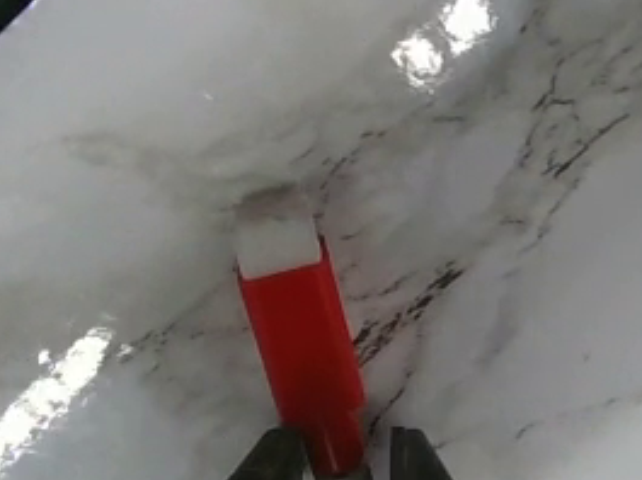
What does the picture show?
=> A red object with a pale end lies on a glossy, marble-patterned surface near dark gripper tips.
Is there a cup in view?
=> No, there isn't.
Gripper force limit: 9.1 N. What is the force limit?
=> 9.1 N
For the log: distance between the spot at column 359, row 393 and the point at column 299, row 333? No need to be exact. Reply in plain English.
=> distance from the spot at column 359, row 393 to the point at column 299, row 333 is roughly 14 mm
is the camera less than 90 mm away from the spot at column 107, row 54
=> No
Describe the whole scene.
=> A glossy white surface with dark, marble-like veins fills the view, with bright reflections at the top right and lower left. A long red item with a whitish end lies near the middle. Two dark gripper tips reach in from the bottom edge.
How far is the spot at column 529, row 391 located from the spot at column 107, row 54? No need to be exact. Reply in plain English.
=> The direct distance between the spot at column 529, row 391 and the spot at column 107, row 54 works out to 81 mm.
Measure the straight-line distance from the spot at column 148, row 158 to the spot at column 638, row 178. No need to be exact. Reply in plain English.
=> The segment joining the spot at column 148, row 158 and the spot at column 638, row 178 has a length of 71 mm.
